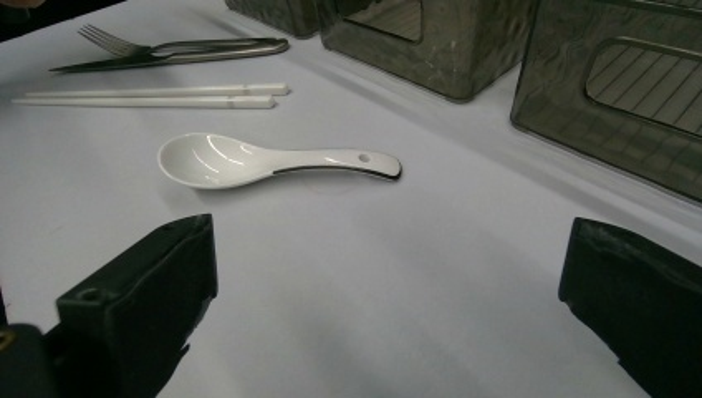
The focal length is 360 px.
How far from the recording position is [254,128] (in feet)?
0.80

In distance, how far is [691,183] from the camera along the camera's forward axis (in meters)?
0.16

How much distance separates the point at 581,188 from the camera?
0.17m

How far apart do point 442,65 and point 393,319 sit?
158 mm

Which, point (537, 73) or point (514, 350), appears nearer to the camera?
point (514, 350)

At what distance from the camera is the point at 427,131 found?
0.21m

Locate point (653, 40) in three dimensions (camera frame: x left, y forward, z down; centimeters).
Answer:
(-11.8, 14.0, -6.2)

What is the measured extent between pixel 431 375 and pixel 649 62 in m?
0.25

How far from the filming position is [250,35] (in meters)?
0.34

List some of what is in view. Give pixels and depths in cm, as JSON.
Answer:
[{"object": "soup spoon", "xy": [265, 165], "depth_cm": 20.7}]

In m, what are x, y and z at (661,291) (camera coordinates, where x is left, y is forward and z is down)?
(-0.054, 0.062, 0.016)

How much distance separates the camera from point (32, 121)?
0.962ft

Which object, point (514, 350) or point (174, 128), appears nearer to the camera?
point (514, 350)

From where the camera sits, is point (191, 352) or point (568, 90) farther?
point (568, 90)

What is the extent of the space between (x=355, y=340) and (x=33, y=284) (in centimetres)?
16.9

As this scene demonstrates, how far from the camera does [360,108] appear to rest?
0.24 meters

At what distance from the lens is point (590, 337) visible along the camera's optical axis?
12.7cm

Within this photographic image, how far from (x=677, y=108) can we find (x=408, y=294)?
19.1 centimetres
